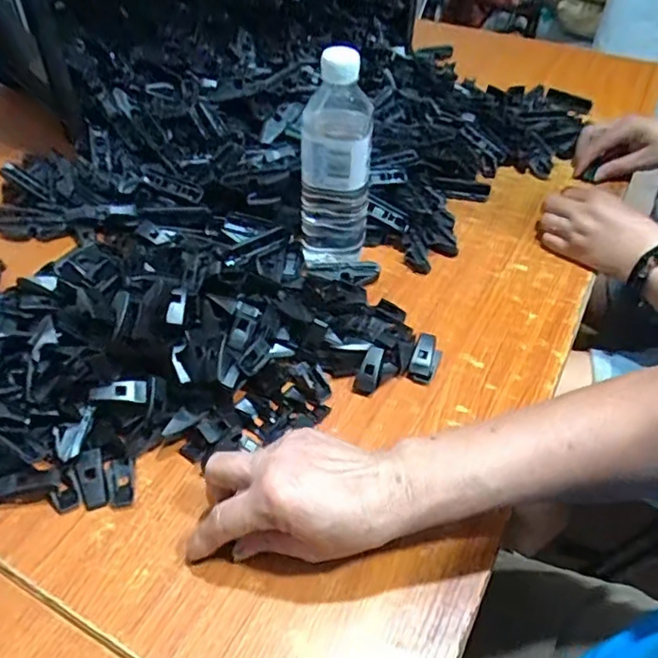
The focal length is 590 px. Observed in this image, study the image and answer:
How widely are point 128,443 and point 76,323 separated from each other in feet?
0.330

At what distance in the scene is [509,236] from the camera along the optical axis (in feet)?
2.234

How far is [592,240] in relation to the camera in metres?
0.627

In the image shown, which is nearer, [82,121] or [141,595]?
[141,595]

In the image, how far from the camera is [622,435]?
0.350 metres

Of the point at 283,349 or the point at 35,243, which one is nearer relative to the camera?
the point at 283,349

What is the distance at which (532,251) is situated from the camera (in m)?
0.663

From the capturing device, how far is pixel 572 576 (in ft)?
1.722

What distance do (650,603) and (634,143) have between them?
0.563m

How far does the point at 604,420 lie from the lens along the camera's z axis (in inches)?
14.04

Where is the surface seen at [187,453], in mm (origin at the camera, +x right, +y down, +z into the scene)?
(-109, 96, 454)

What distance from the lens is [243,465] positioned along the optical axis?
36.8 cm

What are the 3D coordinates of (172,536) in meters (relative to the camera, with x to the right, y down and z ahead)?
(-0.108, 0.143, 0.405)

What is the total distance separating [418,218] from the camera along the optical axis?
25.45 inches

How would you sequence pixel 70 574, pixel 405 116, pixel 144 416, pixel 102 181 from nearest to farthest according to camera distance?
pixel 70 574, pixel 144 416, pixel 102 181, pixel 405 116

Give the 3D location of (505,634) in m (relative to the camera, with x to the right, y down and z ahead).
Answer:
(0.139, 0.242, 0.465)

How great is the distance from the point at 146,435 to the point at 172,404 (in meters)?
0.030

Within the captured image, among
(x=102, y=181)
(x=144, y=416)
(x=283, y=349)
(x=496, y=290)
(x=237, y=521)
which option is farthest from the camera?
(x=102, y=181)

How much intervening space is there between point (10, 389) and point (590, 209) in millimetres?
571

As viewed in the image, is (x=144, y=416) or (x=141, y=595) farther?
(x=144, y=416)

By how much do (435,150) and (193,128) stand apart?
12.14 inches

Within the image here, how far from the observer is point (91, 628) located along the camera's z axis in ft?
1.182

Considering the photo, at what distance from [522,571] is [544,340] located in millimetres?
207
